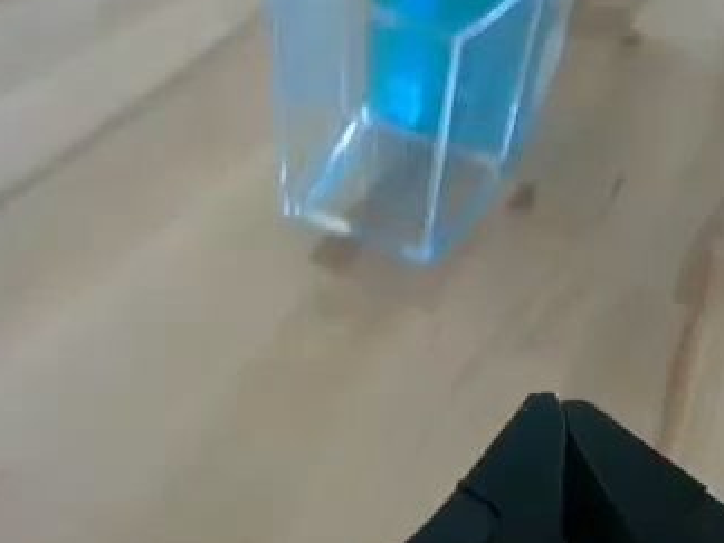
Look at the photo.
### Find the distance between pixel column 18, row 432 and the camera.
Around 227 millimeters.

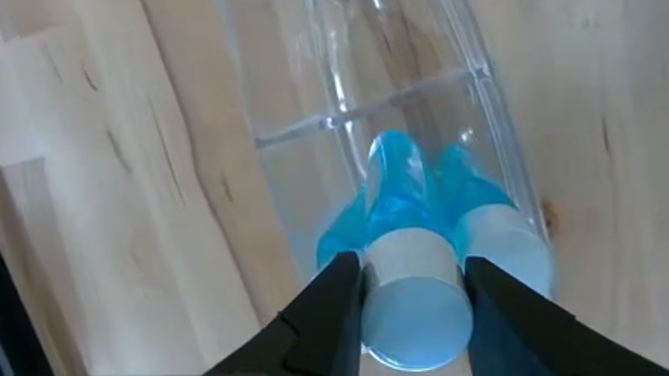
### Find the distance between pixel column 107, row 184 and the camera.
Around 245 millimeters.

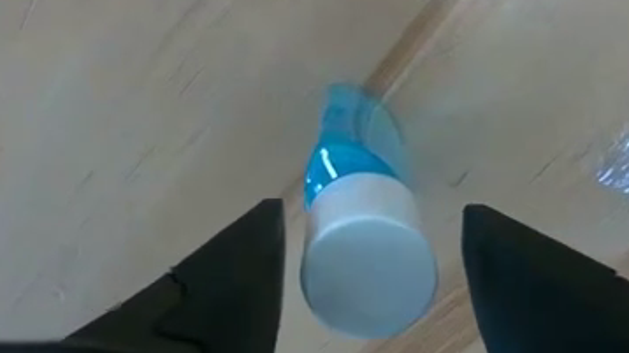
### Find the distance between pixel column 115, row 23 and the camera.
Around 170 millimeters.

